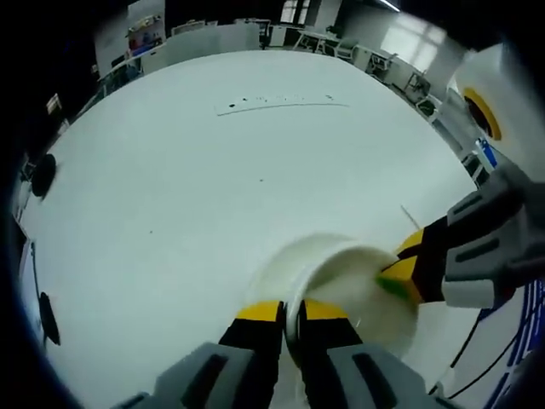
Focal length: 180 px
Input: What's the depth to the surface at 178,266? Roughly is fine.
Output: 15 centimeters.
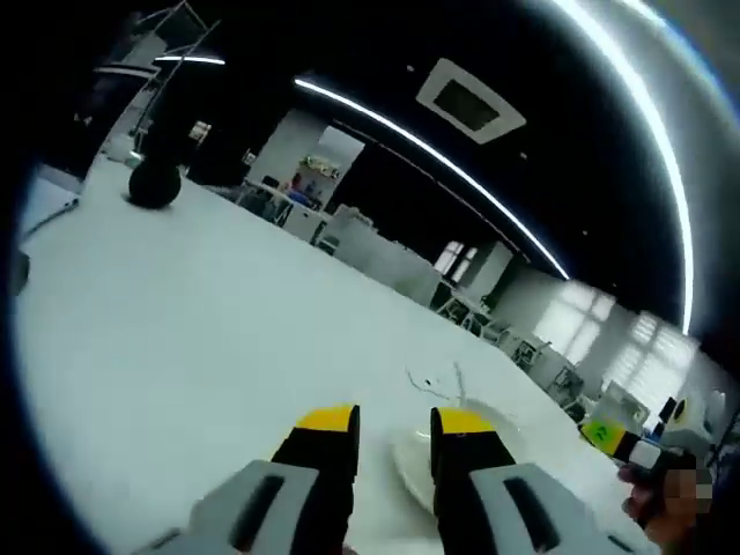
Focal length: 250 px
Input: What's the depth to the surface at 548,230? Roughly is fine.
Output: 339 centimeters.
